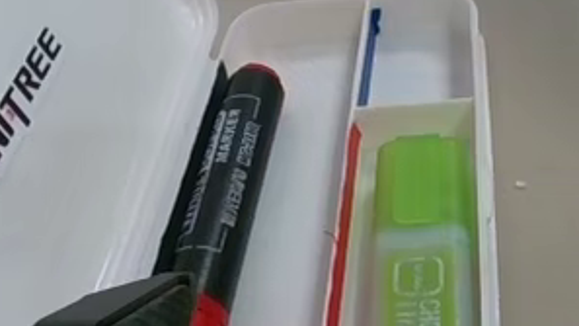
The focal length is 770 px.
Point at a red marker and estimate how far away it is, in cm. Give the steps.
Location: (215, 237)
Endpoints: (178, 242), (242, 258)
Size in pixels = √((242 - 178)² + (258 - 242)²) = 66 px
True size ≈ 1.6 cm
Distance from the camera = focal length × true size / size in pixels = 770 × 1.6 / 66 = 18.7 cm
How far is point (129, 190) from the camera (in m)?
0.196
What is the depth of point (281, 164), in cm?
23.4
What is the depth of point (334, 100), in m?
0.247
